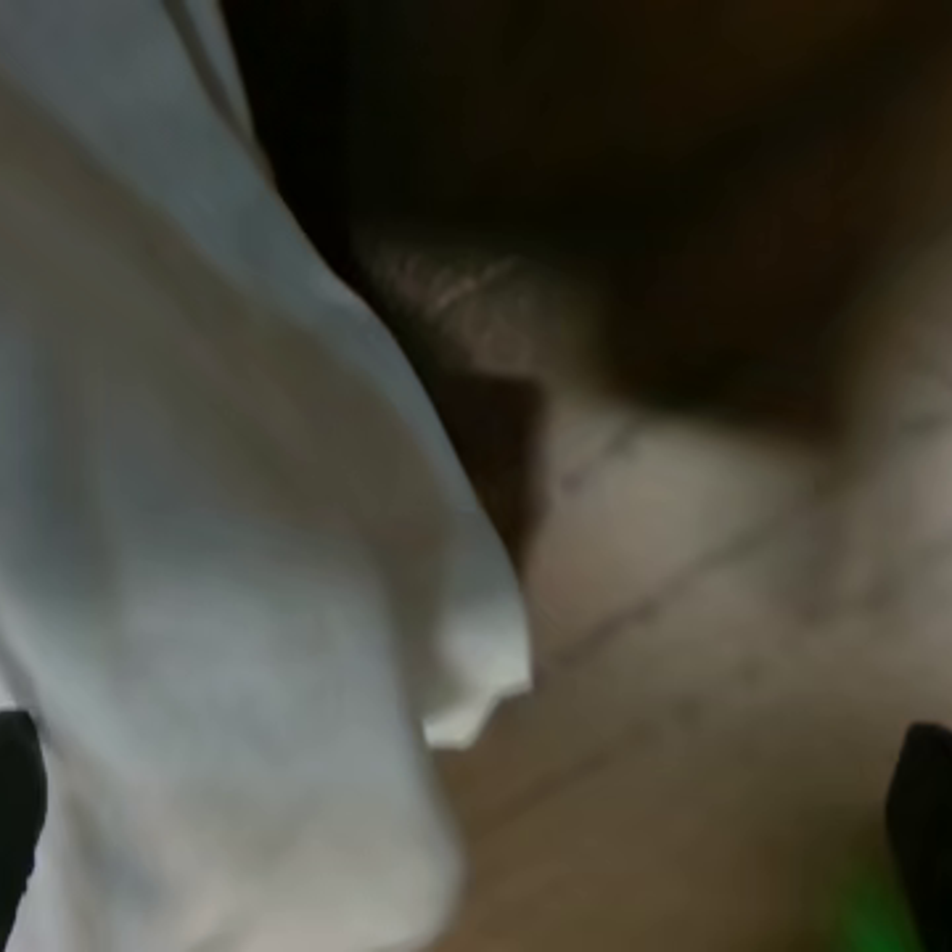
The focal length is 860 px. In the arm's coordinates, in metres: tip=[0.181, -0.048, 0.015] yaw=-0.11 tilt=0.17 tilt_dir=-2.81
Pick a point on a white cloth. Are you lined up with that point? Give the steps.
White cloth: at (43, 466)
Spot straight below the gripper: (498, 631)
Offset right in the image ≈ -0.062 m
Offset up in the image ≈ 0.021 m
Image right, in the arm's axes = (cos(yaw), sin(yaw)) = (cos(-0.11), sin(-0.11)) = (0.994, -0.110)
Image up, in the arm's axes = (-sin(yaw), cos(yaw)) = (0.110, 0.994)
Move = offset right × image right + offset up × image up = -0.062 × (0.994, -0.110) + 0.021 × (0.110, 0.994) = (-0.059, 0.028) m
Target = tip + move = (0.181, -0.048) + (-0.059, 0.028) = (0.122, -0.020) m
Length of the move = √((-0.059)² + 0.028²) = 0.065 m
Lined up (within 0.02 m)? 0.065 ≥ 0.02, so no
